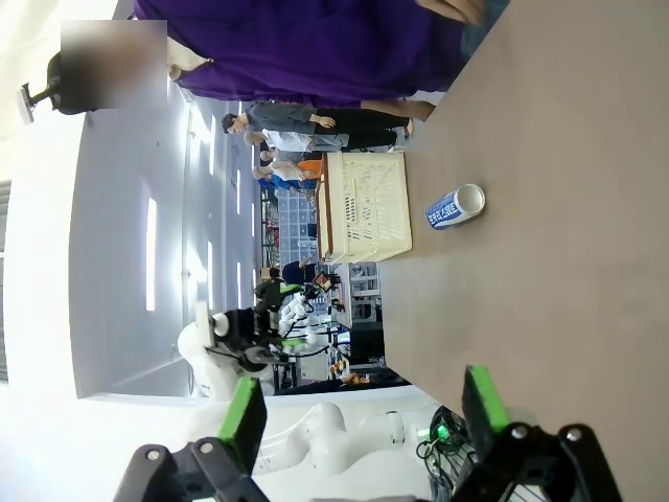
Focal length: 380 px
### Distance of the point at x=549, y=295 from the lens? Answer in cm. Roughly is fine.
Around 40 centimeters.

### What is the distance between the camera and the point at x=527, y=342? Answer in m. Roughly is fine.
Around 0.46 meters.

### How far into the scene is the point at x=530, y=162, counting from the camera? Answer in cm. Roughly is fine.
Around 43 centimeters.

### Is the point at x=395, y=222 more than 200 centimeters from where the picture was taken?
No.

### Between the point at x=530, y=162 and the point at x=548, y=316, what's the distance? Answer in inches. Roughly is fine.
Around 8 inches.

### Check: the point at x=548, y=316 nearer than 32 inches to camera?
Yes.

